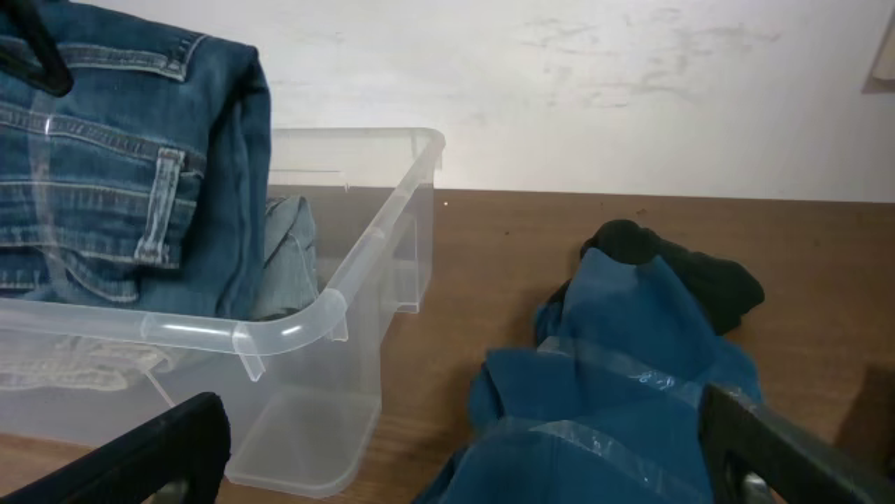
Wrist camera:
> If the gripper is at the image centre, which way, left or right, must it move in the image to get away from the blue garment at pixel (150, 142)?
right
> To move the container at pixel (290, 368) to the centre of the picture, should it be slid right or left?
right
